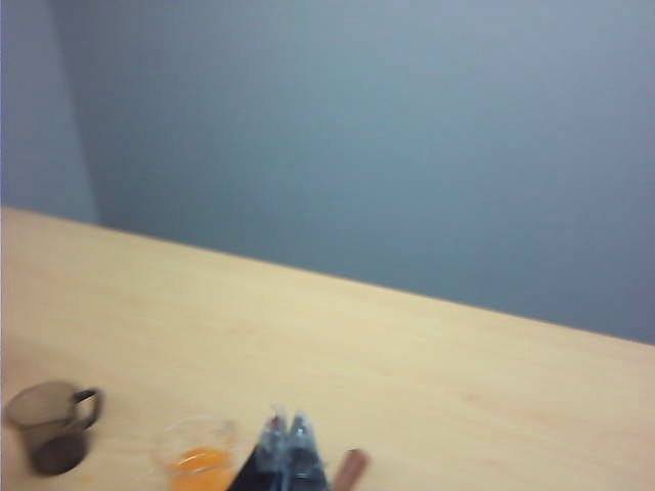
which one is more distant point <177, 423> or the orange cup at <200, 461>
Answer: point <177, 423>
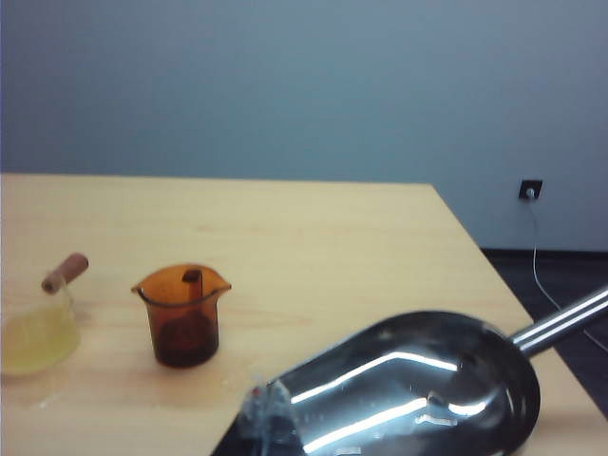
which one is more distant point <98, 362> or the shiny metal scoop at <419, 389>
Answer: point <98, 362>
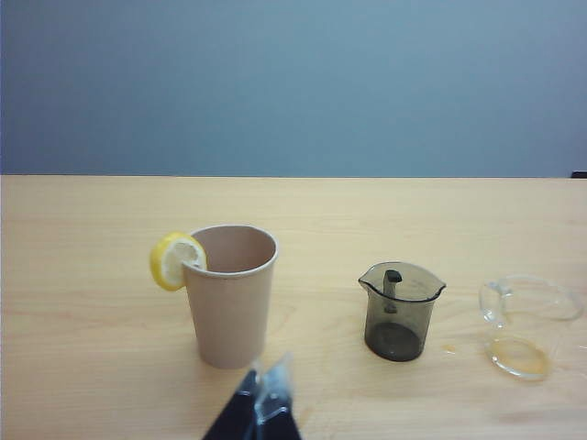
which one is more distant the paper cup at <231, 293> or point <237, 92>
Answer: point <237, 92>
